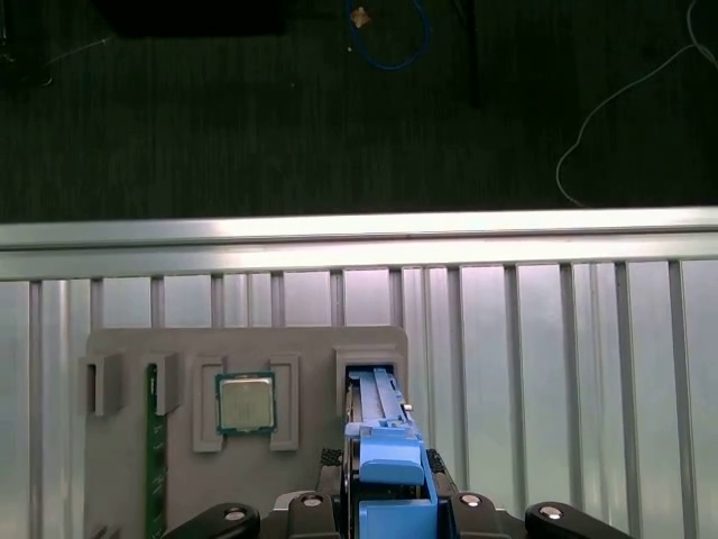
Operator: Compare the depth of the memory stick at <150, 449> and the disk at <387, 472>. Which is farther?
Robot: the memory stick
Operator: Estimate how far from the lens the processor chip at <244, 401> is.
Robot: 270 millimeters
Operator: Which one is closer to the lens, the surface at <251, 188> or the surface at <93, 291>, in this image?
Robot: the surface at <93, 291>
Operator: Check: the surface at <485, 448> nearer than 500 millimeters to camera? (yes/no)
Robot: yes
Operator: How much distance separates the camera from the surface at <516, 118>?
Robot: 1152 millimeters
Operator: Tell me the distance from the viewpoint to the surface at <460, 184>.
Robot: 1137 millimeters
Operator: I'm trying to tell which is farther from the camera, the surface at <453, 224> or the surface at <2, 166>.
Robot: the surface at <2, 166>
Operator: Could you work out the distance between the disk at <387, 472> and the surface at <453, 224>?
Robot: 210 millimeters
